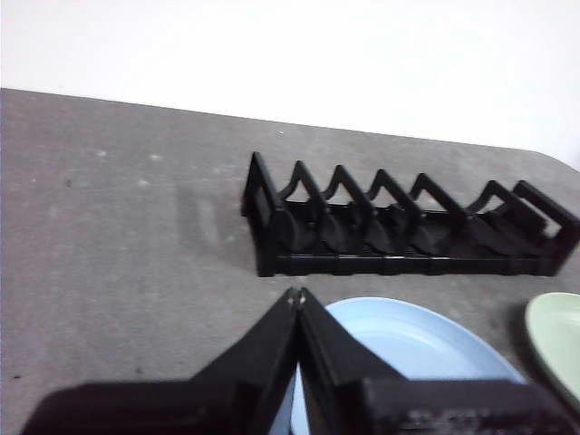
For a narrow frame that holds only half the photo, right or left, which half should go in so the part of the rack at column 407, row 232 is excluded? Left
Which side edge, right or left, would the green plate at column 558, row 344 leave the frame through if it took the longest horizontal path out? Left
